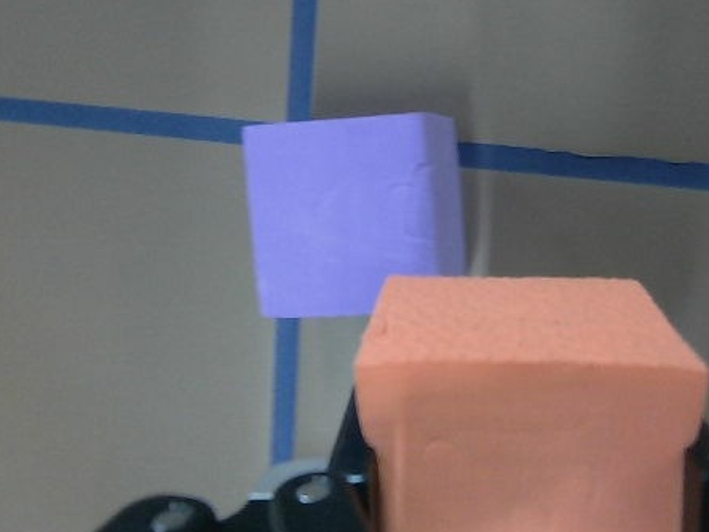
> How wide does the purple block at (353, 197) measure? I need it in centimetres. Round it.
7
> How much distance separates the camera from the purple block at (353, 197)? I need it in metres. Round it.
0.23
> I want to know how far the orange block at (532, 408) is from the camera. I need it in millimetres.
127
